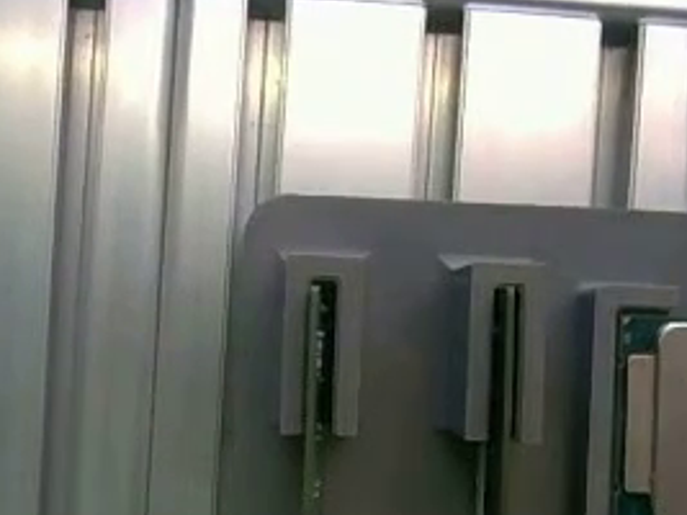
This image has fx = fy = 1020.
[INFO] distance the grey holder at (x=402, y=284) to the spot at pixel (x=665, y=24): 0.09 m
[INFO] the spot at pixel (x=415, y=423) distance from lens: 0.22 m
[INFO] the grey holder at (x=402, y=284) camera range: 0.22 m
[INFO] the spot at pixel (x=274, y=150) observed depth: 0.23 m
